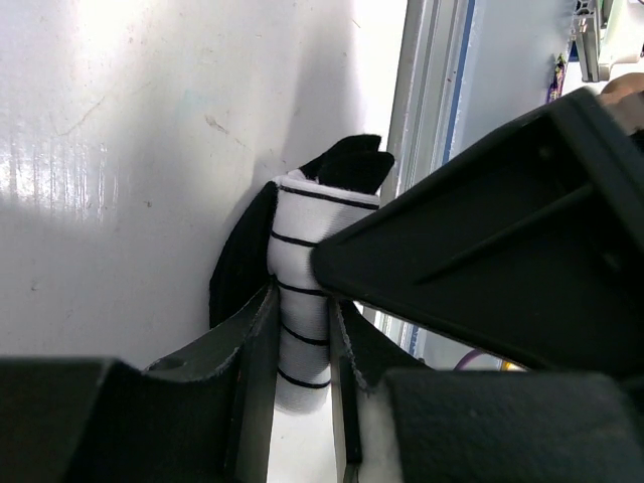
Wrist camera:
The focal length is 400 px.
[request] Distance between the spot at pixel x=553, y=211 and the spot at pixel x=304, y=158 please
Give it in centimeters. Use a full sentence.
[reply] Measured in 3D, the distance from the spot at pixel x=553, y=211 to the spot at pixel x=304, y=158 is 9.9 cm.
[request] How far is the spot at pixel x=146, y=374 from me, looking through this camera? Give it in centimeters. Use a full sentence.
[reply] The range from the camera to the spot at pixel x=146, y=374 is 3.3 cm.
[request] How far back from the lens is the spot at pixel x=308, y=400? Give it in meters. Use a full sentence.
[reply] In this image, the depth of the spot at pixel x=308, y=400 is roughly 0.137 m.
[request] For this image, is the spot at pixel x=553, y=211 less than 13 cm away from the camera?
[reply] Yes
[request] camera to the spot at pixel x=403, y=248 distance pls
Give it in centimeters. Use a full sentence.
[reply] From where the picture was taken, the spot at pixel x=403, y=248 is about 11.3 cm away.
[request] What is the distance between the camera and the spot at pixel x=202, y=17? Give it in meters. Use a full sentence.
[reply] Seen from the camera, the spot at pixel x=202, y=17 lies at a depth of 0.112 m.
